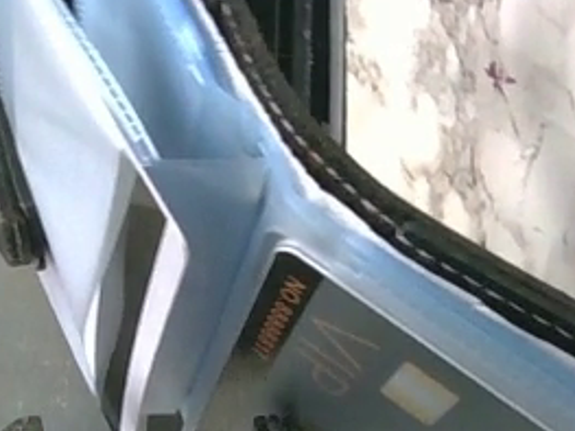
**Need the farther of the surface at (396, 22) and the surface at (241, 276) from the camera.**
The surface at (396, 22)

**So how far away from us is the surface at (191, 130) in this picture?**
0.12 metres

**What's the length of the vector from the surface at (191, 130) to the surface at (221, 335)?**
0.04 metres

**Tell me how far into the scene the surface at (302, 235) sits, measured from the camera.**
0.11 metres

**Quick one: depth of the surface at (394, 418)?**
0.13 metres

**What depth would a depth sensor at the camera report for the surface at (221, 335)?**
0.14 metres

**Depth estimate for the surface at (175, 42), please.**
0.12 metres

